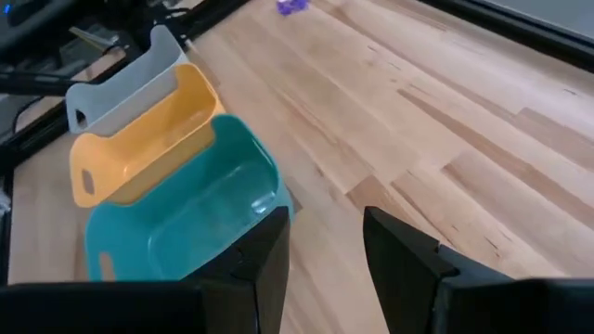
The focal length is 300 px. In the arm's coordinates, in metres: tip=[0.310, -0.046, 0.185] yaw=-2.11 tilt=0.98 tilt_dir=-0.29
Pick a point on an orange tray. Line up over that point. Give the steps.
Orange tray: at (122, 162)
Going straight down, the gripper lands at: (391, 301)
Error right in the image: about -0.360 m
Error up in the image: about 0.206 m
Image right, in the arm's axes = (cos(yaw), sin(yaw)) = (cos(-2.11), sin(-2.11)) = (-0.513, -0.858)
Image up, in the arm's axes = (-sin(yaw), cos(yaw)) = (0.858, -0.513)
Move = error right * image right + error up * image up = -0.360 * (-0.513, -0.858) + 0.206 * (0.858, -0.513) = (0.361, 0.203) m
New position = tip + move = (0.310, -0.046) + (0.361, 0.203) = (0.671, 0.157) m
Length of the move = sqrt(0.361^2 + 0.203^2) = 0.414 m
Lined up before the move (within 0.02 m)? 0.414 >= 0.02, so no
